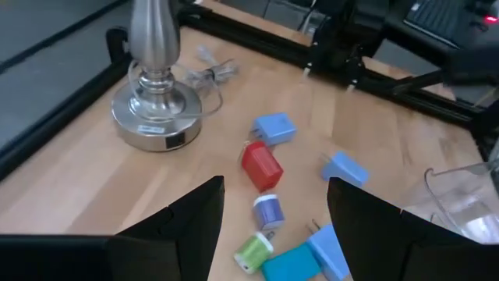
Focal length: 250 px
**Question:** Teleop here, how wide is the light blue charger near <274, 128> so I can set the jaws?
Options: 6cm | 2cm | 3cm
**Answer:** 6cm

